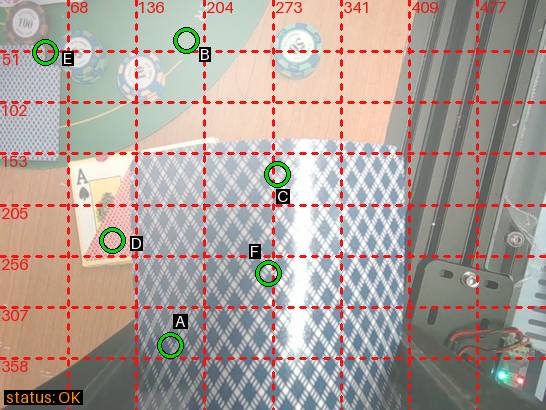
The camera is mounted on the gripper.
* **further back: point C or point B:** point B
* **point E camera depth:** 30 cm
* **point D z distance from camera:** 28 cm
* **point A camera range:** 7 cm
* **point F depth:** 6 cm
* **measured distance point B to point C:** 28 cm
